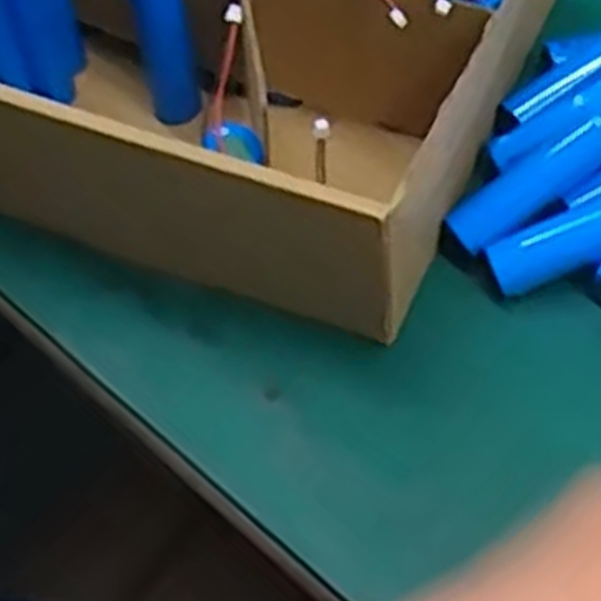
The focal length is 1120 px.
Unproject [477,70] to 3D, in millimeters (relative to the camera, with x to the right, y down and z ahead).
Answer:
(59, -77, 364)

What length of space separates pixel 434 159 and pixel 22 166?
172mm

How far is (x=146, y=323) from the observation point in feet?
1.30

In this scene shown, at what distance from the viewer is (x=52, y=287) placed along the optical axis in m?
0.41

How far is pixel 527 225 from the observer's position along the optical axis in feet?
1.24

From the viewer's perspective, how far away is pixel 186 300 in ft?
1.28

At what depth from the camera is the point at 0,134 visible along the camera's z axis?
42.0cm

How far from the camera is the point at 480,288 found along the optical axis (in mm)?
387

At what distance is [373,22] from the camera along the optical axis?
1.294 ft

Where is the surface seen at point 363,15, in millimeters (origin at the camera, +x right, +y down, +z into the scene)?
(22, -102, 393)

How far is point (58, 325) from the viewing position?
0.40 meters

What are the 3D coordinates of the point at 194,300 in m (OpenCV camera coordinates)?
(-0.036, -0.001, 0.389)

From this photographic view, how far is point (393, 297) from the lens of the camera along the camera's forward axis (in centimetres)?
35.4
